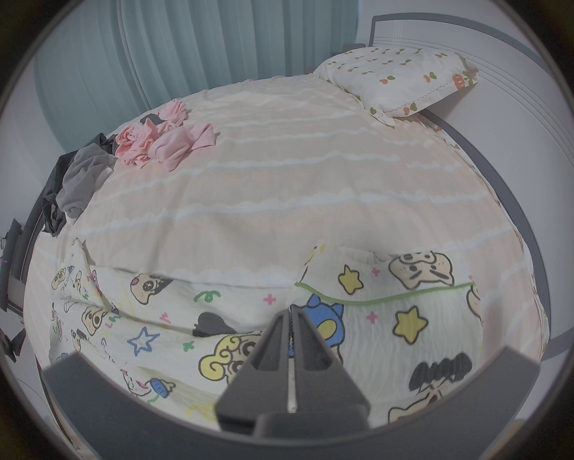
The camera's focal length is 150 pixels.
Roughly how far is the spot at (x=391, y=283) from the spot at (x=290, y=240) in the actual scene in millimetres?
89
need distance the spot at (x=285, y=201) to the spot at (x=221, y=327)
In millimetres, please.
126
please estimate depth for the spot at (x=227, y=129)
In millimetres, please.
266
